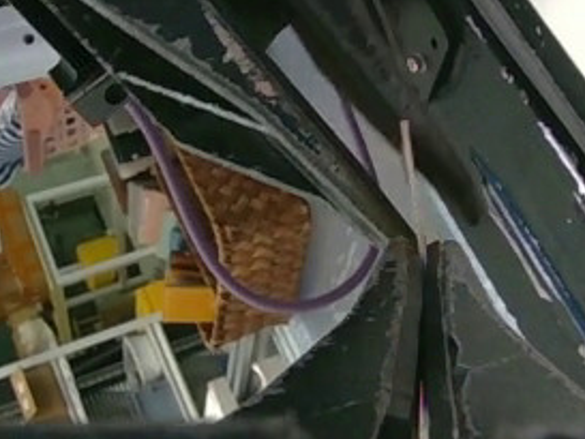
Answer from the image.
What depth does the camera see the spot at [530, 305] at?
Roughly 0.479 m.

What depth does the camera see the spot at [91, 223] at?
Roughly 5.003 m.

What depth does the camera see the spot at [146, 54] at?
Roughly 0.205 m.

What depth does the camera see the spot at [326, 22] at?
Roughly 0.172 m.

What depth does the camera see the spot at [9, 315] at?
Roughly 4.630 m.

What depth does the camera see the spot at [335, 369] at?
Roughly 0.092 m.

